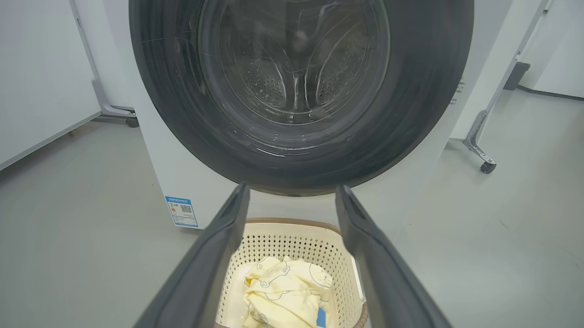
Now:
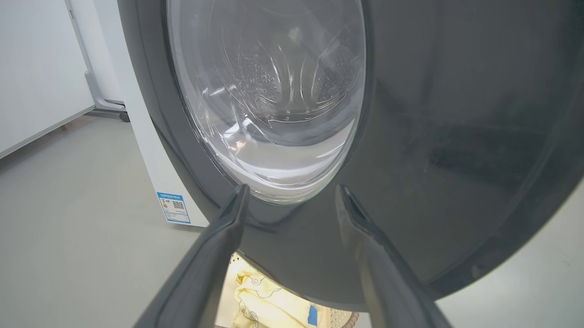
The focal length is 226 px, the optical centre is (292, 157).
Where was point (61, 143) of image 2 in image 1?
[69, 149]
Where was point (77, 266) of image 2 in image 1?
[86, 270]
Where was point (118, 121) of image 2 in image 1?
[125, 126]
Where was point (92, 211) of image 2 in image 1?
[101, 215]
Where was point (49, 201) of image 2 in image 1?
[58, 206]
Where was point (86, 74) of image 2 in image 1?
[93, 81]
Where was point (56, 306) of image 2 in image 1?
[67, 310]
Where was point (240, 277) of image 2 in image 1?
[248, 279]
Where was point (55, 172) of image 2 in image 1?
[64, 177]
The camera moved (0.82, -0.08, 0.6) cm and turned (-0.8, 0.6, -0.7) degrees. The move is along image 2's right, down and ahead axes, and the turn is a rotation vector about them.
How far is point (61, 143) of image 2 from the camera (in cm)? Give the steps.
In image 1: (69, 149)
Lens distortion: too large to triangulate
Depth by eye ≈ 86.0 cm
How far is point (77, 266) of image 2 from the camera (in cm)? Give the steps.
In image 1: (86, 270)
Lens distortion: too large to triangulate
Depth by eye ≈ 49.4 cm
